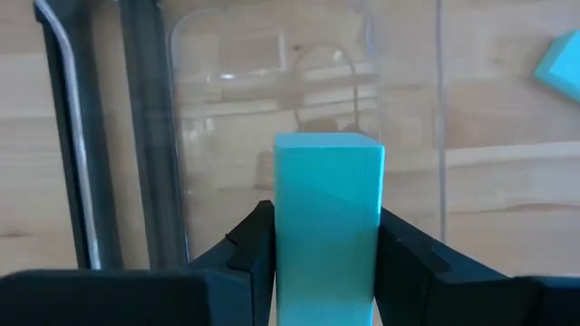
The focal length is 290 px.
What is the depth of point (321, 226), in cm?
8.5
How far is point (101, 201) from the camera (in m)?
0.220
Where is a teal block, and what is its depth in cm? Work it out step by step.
Location: (329, 163)
Endpoints: (275, 229), (377, 229)
Size in pixels = 377 - 275 = 102 px
Physical size ≈ 2.9 cm
Distance from the camera = focal length * physical size / size in pixels = 290 * 2.9 / 102 = 8.2 cm
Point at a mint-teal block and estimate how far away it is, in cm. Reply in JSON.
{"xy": [556, 73], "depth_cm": 18.7}
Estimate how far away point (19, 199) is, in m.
0.229
